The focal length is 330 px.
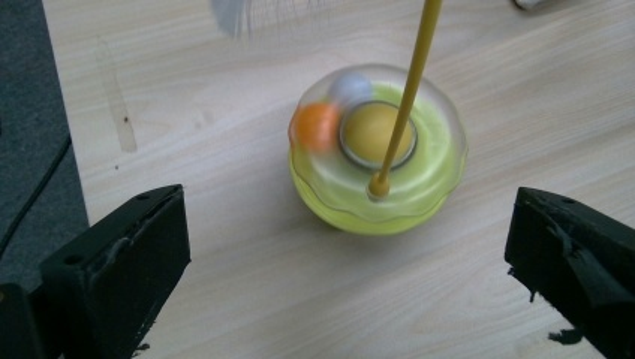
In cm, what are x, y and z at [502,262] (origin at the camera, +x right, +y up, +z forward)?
(11.4, -5.1, 19.9)

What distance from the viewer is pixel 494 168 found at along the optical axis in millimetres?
215

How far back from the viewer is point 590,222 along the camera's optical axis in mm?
66

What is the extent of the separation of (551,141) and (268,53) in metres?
0.20

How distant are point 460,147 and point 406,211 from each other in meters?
0.04

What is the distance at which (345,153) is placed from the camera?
5.99 inches

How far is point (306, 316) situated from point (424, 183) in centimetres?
10.1

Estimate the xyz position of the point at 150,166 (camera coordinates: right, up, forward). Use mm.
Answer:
(-105, 8, 203)

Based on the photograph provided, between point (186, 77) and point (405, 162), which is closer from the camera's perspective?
point (405, 162)

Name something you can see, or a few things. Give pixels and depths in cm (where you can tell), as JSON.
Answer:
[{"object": "orange ball", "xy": [316, 126], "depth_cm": 15.7}, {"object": "yellow wand", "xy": [408, 90]}]

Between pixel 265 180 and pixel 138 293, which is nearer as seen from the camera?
pixel 138 293

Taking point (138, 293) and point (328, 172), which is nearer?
point (138, 293)

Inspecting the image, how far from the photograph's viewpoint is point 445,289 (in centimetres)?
19.3

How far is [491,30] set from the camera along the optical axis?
0.24m

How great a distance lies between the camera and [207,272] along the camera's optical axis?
188 mm

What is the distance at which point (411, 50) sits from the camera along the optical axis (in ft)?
0.77

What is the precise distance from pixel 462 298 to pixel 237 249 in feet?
0.45

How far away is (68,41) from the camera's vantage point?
22.2 centimetres
